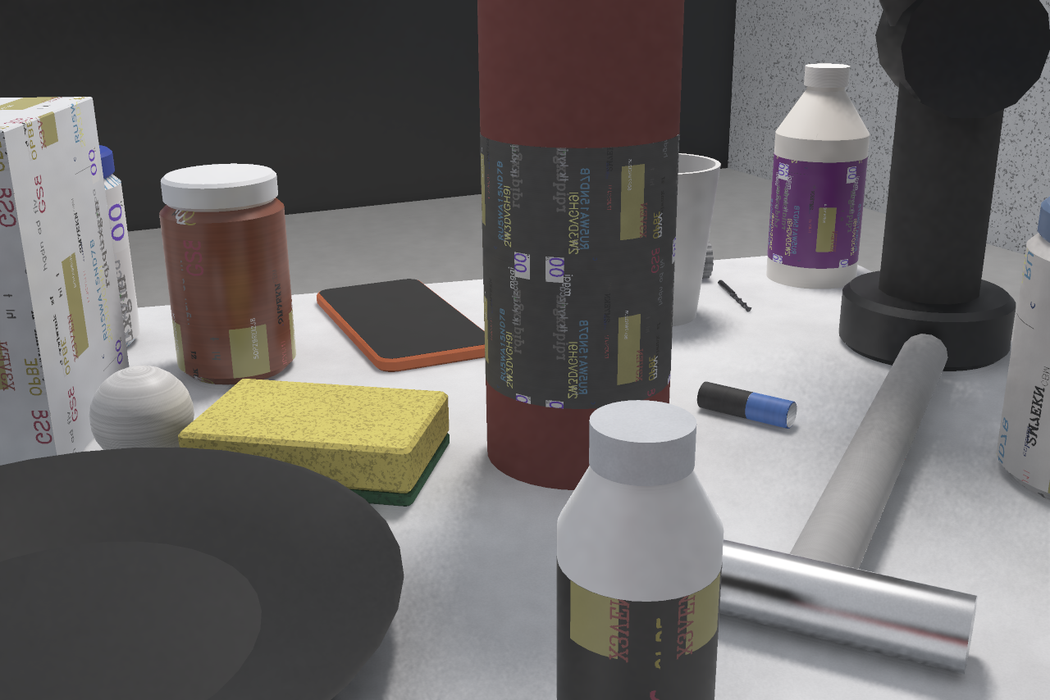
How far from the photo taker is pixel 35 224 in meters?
0.506

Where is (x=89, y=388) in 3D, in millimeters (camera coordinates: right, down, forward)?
(-218, 19, 567)

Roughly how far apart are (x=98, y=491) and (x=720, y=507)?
0.269 metres

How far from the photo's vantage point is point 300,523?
458 millimetres

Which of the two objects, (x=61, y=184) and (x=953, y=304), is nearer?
(x=61, y=184)

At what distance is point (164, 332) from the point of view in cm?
72.8

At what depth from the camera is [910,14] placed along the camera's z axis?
0.596 m

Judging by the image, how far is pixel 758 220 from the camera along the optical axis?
4040 mm

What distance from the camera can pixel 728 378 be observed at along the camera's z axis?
2.113 ft

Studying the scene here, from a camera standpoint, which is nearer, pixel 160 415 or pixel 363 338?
pixel 160 415

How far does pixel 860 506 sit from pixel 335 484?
0.212 metres

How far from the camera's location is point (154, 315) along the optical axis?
29.94 inches

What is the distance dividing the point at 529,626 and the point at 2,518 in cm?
22.7

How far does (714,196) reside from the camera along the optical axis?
0.712 m

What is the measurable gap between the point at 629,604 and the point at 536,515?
18.1cm

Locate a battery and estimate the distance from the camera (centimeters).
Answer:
(747, 404), 58.1 centimeters

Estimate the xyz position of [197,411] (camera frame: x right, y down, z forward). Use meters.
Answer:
(-0.175, 0.033, 0.606)

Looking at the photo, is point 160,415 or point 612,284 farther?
point 160,415
